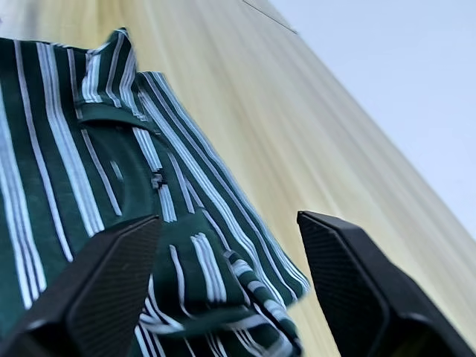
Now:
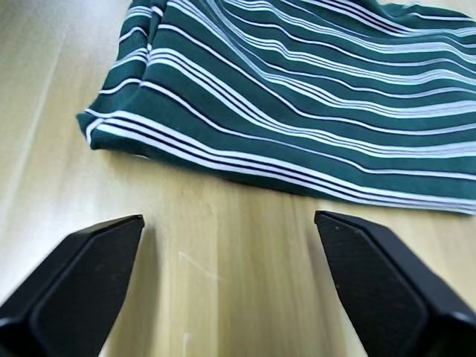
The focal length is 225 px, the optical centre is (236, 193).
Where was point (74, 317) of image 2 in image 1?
on the gripper
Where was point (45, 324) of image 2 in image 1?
on the gripper
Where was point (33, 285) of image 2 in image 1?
on the gripper
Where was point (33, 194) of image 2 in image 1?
out of view
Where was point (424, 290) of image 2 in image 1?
on the gripper
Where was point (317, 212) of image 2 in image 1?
on the gripper
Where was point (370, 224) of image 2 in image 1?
on the gripper
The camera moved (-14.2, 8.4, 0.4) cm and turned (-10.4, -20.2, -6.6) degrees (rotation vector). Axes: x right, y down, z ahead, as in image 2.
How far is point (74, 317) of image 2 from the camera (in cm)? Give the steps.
Match in image 1: it moves with the camera, so can't triangulate
Depth by eye ≈ 5.9 cm
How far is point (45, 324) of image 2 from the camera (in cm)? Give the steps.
Match in image 1: it moves with the camera, so can't triangulate
Depth by eye ≈ 4.9 cm
